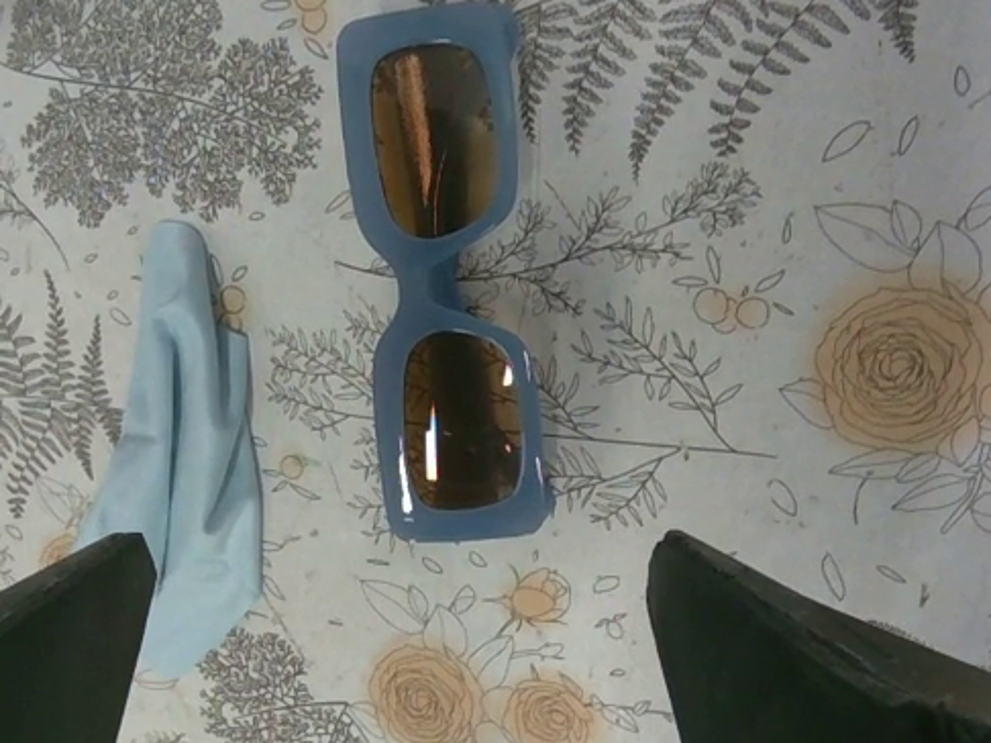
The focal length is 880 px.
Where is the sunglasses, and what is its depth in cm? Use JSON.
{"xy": [419, 294], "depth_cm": 23.7}
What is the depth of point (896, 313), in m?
0.22
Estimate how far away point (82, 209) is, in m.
0.31
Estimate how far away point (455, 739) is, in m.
0.29
